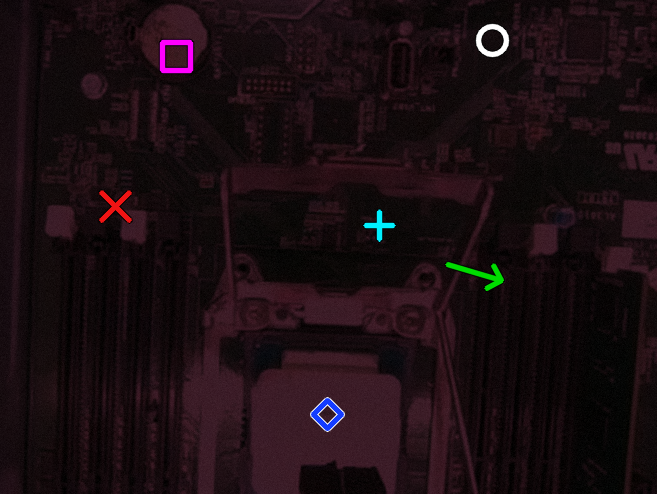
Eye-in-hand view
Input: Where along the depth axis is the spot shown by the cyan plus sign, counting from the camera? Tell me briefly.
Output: Maybe 21.0 cm.
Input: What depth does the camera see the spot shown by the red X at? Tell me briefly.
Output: Maybe 20.5 cm.
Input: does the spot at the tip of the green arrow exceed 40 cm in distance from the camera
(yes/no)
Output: No.
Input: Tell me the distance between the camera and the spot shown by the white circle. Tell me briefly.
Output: I'd estimate 20.8 cm.
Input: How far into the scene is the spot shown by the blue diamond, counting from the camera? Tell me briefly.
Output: Depth: 20.5 cm.
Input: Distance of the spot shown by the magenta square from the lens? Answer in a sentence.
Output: The camera is 19.6 cm from the spot shown by the magenta square.
